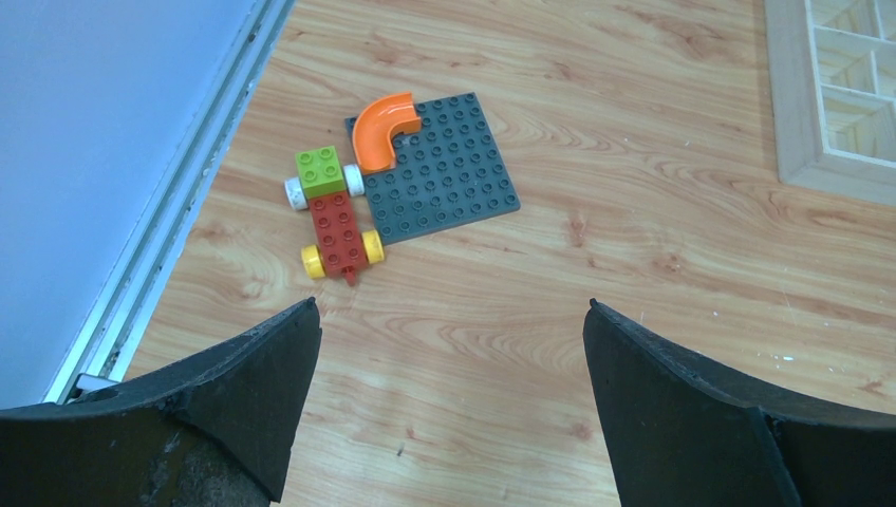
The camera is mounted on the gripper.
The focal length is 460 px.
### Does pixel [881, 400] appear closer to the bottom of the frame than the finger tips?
yes

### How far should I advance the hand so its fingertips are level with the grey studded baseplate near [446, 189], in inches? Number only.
8.7

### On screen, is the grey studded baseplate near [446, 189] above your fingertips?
yes

